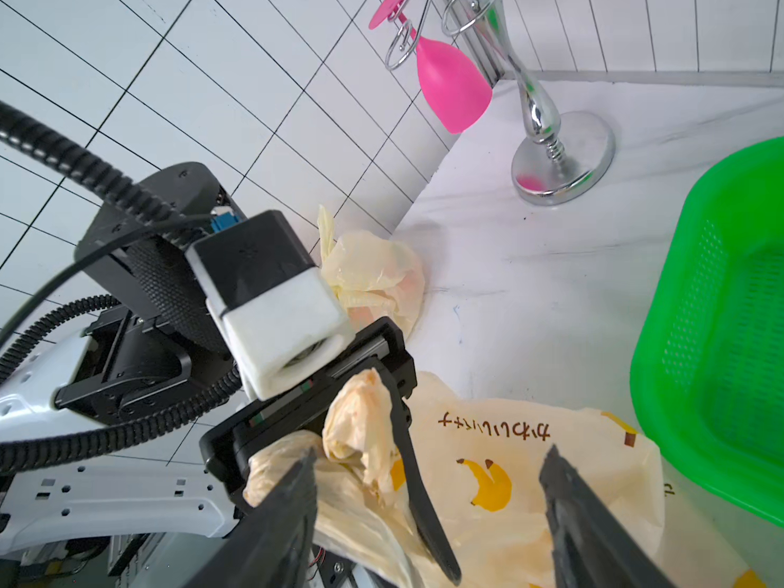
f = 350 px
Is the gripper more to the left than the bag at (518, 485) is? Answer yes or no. Yes
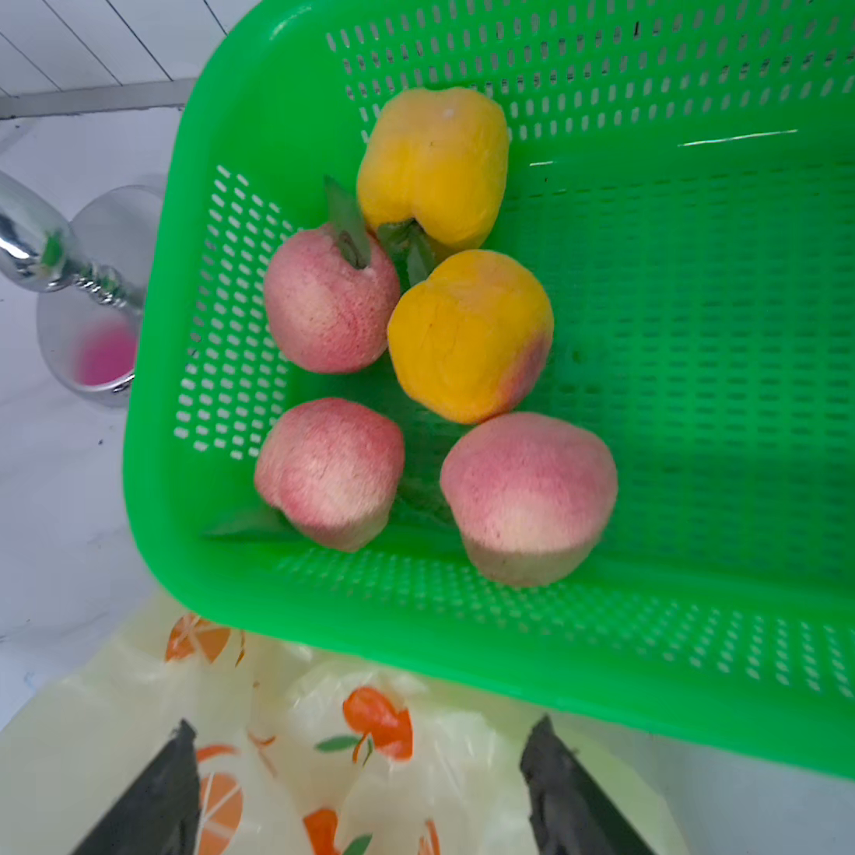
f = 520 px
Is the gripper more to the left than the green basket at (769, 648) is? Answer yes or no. Yes
